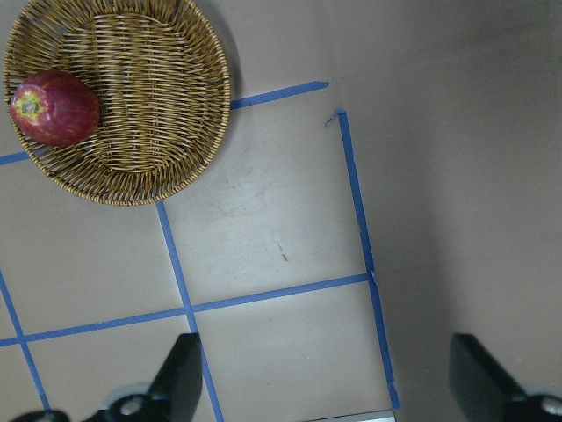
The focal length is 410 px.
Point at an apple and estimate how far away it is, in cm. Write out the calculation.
Pixel: (54, 107)
Edge pixels: (39, 141), (72, 75)
Span in pixels = √((72 − 39)² + (141 − 75)²) = 74 px
Physical span ≈ 7.6 cm
Depth = focal length × physical span ÷ span in pixels = 410 × 7.6 ÷ 74 = 42.1 cm
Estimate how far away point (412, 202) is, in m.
0.486
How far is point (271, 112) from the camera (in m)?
0.471
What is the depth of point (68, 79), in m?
0.420
